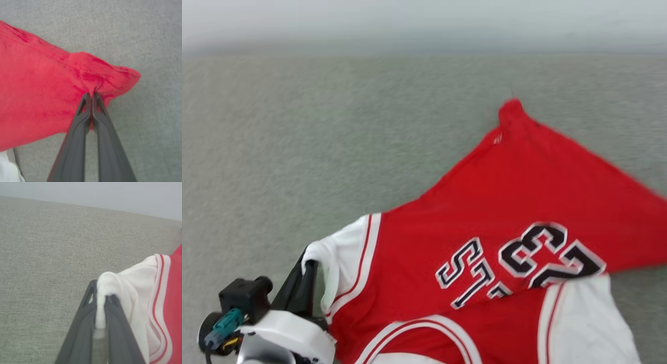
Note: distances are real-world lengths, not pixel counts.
* **Distance (the spot at pixel x=22, y=325, the spot at pixel x=8, y=200):** 30.7 cm
* **farther from camera (the spot at pixel x=47, y=196 vs the spot at pixel x=22, y=325):** the spot at pixel x=47, y=196
* **the spot at pixel x=8, y=200 vs the spot at pixel x=11, y=213 nearer:** the spot at pixel x=11, y=213
